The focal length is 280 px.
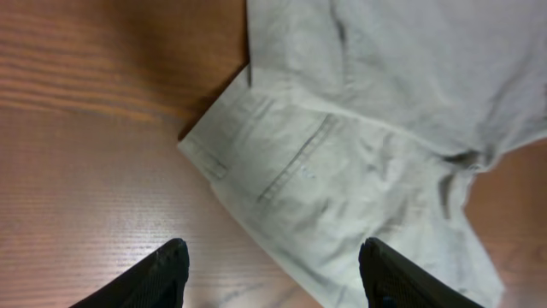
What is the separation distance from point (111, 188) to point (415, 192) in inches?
15.12

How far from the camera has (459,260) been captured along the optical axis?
1.462ft

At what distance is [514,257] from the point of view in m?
0.497

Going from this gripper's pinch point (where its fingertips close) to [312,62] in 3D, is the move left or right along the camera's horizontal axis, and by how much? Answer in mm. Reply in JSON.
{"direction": "right", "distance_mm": 44}

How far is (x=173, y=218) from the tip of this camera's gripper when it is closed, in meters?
0.217

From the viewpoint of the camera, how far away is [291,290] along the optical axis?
0.338 metres

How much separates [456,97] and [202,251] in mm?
416

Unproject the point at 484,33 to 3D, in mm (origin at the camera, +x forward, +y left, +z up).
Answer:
(427, -324, 187)

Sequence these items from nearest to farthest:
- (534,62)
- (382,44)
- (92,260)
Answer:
(92,260) < (382,44) < (534,62)

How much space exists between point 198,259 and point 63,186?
0.475 ft

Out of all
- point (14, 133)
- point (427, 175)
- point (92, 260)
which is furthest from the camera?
point (427, 175)

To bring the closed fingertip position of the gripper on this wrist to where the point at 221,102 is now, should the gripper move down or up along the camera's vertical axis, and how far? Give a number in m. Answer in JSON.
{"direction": "up", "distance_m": 0.088}

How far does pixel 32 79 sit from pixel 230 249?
24.1cm

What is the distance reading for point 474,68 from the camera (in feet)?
1.392

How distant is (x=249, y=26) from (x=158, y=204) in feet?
0.678

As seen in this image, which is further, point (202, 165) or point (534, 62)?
point (534, 62)

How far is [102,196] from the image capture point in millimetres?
258

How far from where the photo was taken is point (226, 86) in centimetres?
29.3

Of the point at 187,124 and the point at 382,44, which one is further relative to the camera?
the point at 382,44

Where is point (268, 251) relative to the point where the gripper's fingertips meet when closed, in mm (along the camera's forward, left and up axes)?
(229, 7, -80)

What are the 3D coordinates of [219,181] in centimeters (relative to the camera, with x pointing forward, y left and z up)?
(29.7, 6.0, -2.9)

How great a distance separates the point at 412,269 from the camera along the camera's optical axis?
0.069 m

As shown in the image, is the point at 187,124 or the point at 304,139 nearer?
the point at 187,124

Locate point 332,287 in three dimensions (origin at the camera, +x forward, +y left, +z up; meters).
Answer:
(0.360, -0.075, -0.174)

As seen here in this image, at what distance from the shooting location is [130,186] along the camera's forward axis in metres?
0.266

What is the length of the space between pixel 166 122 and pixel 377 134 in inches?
10.20

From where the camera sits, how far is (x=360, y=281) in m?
0.375
